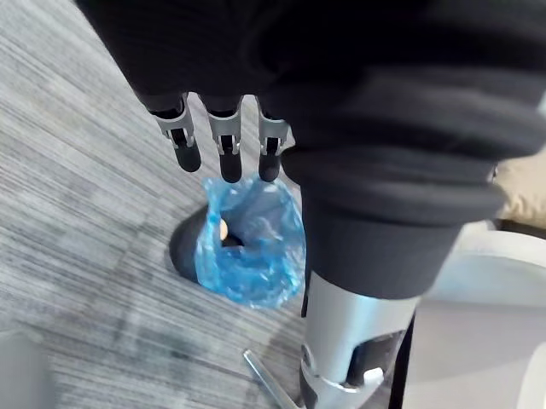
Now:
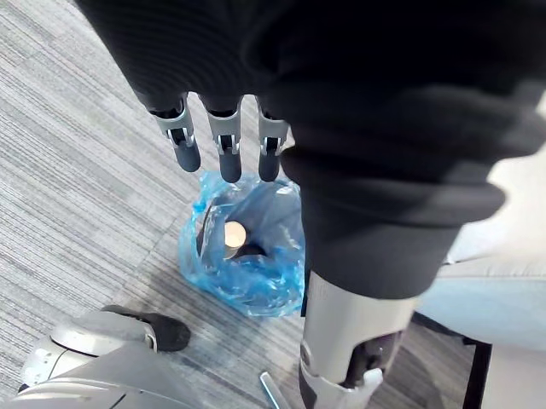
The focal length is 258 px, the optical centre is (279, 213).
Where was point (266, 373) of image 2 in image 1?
[249, 351]
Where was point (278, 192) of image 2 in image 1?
[265, 190]
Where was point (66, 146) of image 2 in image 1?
[9, 141]
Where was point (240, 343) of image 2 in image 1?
[223, 329]
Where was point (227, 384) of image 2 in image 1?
[215, 367]
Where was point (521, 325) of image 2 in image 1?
[445, 285]
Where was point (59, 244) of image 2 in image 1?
[19, 254]
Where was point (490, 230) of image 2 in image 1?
hidden
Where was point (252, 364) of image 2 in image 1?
[235, 345]
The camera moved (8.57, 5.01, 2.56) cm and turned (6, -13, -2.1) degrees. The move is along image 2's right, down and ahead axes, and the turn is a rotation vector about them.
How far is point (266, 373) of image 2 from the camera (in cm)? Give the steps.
Same point in image 1: (249, 351)
Lens distortion: small
Without the rotation = (249, 351) rotated by (-6, 13, 2.1) degrees = (302, 387)
Parallax in x = 302 - 266 = 36 px
Pixels from centre = 302 - 279 = 23 px
Depth = (focal length * move right - pixels from centre * move ahead) / parallax = (258 * 8.57 - 23 * 2.56) / 36 = (2211.06 - 58.88) / 36 = 2152.18 / 36 = 59.8 cm
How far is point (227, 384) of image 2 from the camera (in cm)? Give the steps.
Same point in image 1: (215, 367)
Lens distortion: small
Without the rotation = (215, 367) rotated by (-6, 13, 2.1) degrees = (266, 399)
Parallax in x = 266 - 227 = 39 px
Pixels from centre = 266 - 279 = -13 px
Depth = (focal length * move right - pixels from centre * move ahead) / parallax = (258 * 8.57 - (-13) * 2.56) / 39 = (2211.06 - (-33.28)) / 39 = 2244.34 / 39 = 57.5 cm
